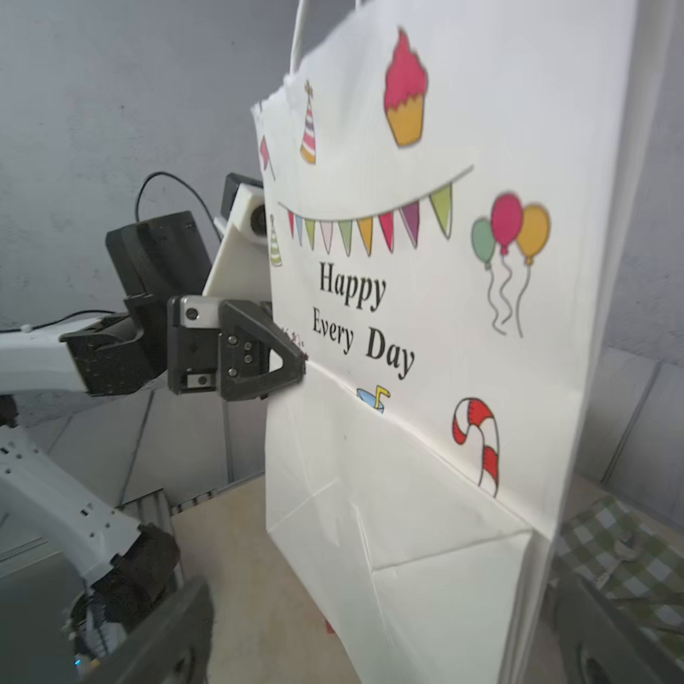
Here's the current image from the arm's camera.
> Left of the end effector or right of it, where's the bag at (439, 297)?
I'm going with right.
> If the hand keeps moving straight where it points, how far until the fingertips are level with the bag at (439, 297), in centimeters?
The bag at (439, 297): 7.1 centimeters.
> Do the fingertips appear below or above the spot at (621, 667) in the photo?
In the photo, the fingertips are above the spot at (621, 667).
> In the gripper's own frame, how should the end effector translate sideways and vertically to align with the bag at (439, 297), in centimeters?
Shift 1.7 centimeters to the right and 4.6 centimeters up.
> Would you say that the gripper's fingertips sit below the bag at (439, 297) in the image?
Yes.
